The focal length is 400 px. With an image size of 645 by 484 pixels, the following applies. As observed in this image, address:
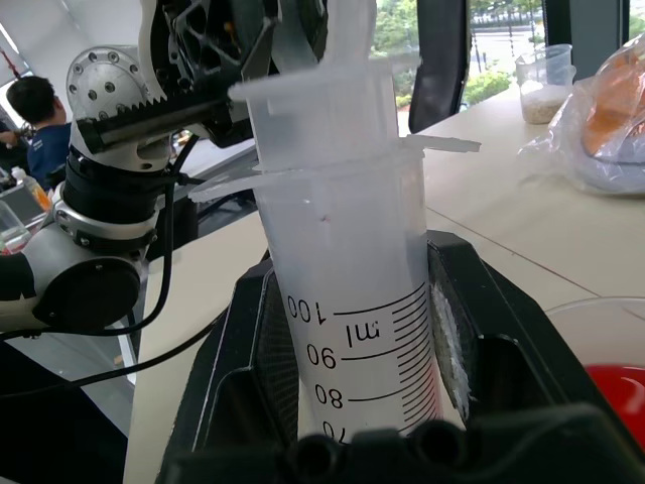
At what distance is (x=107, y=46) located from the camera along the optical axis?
8.13 inches

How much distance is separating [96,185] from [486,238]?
1.089 feet

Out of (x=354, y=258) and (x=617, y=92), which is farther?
(x=617, y=92)

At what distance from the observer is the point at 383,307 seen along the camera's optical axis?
0.075 metres

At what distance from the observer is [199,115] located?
11.6cm

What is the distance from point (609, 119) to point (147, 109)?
0.428 metres

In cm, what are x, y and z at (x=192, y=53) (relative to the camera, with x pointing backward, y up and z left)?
(-11.6, 5.5, 3.6)

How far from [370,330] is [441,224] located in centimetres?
37.4

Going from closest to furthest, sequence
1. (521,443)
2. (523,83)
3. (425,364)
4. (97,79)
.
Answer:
(521,443) → (425,364) → (97,79) → (523,83)

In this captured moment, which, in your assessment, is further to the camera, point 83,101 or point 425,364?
point 83,101

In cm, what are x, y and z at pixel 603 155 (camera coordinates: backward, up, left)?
(-35.6, 7.7, -25.9)

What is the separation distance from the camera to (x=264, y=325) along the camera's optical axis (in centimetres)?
6.8

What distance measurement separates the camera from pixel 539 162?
46.6 cm

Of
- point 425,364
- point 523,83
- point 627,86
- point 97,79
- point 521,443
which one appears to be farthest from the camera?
point 523,83

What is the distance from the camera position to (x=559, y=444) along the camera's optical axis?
0.056m

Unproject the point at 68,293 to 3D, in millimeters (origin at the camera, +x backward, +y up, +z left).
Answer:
(-259, -35, 163)

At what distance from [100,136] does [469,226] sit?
0.372 m

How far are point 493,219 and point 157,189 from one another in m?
0.320

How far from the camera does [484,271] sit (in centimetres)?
7.0

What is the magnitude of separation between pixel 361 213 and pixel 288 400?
0.036 metres

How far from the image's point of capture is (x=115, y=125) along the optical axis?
10.3 cm

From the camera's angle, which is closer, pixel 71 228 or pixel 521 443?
pixel 521 443

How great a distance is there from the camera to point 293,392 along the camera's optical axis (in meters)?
0.077
